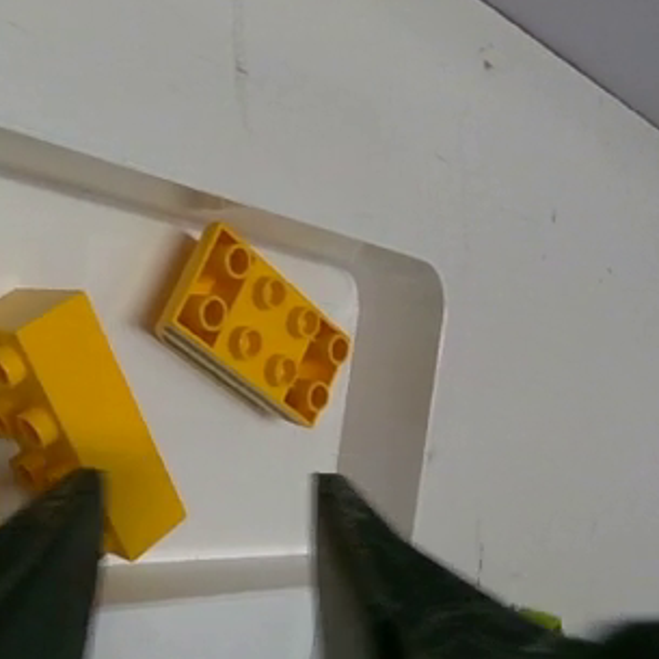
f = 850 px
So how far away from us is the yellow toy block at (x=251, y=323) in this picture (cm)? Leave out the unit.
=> 23.6
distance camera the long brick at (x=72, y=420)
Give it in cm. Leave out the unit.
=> 18.8
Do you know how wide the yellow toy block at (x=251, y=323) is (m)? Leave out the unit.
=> 0.033
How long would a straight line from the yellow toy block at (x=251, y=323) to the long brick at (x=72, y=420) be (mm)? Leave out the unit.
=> 68
